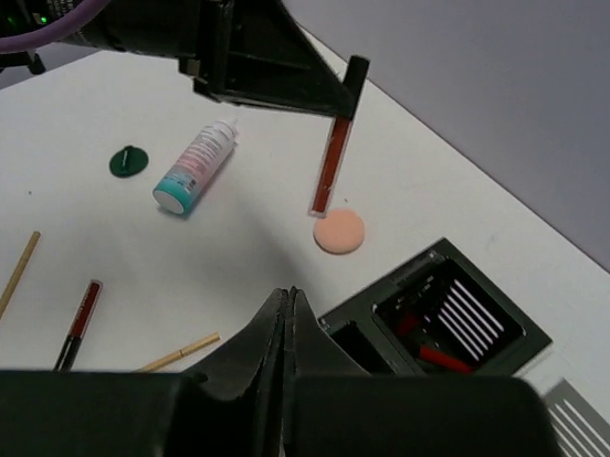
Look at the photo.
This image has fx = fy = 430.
- Which side of centre, left or right, is the only one the dark-green disc is present in?
- Left.
- To get the dark-green disc centred in the shot as soon as possible, should the camera turn left or right?
- Left.
